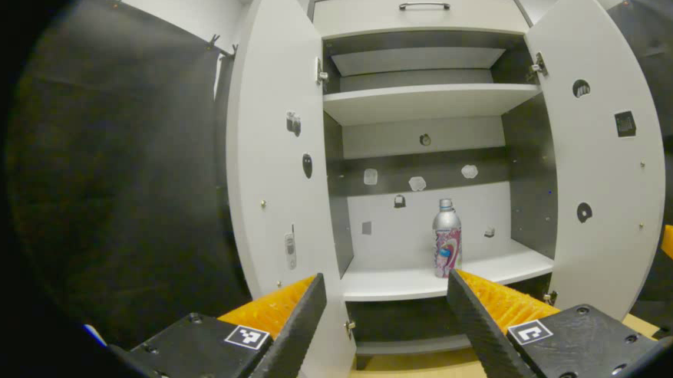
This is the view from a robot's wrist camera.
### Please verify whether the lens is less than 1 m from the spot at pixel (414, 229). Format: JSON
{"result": true}

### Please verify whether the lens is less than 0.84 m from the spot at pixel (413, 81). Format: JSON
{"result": true}

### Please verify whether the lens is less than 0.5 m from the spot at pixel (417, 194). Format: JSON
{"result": false}

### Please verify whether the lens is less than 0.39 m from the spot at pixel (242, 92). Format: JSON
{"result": true}

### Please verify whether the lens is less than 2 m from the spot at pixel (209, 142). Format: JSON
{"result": true}

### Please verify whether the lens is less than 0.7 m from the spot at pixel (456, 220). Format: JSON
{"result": true}

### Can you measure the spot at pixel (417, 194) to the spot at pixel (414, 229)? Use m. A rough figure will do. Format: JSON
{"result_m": 0.11}

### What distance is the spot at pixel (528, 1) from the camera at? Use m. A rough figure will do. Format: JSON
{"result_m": 0.80}

